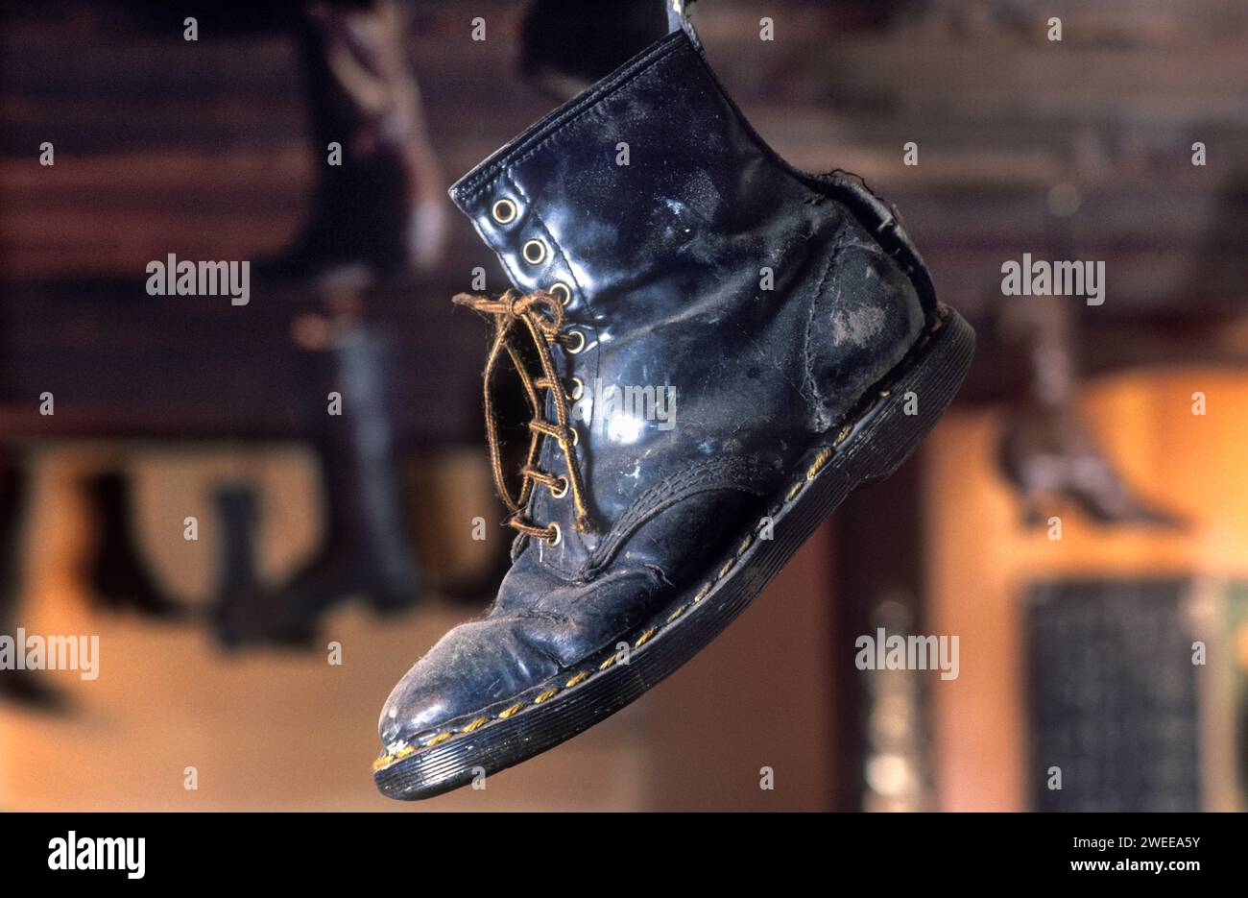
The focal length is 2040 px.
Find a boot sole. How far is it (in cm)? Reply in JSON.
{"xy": [703, 601], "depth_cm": 79.9}
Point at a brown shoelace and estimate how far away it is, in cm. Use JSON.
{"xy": [540, 424], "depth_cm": 81.1}
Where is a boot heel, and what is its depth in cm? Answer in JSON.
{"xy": [911, 401], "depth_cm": 82.8}
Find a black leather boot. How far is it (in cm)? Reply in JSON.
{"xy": [649, 477], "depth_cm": 80.8}
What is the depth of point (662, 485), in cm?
80.6
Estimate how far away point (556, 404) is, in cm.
81.2
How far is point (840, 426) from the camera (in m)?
0.83
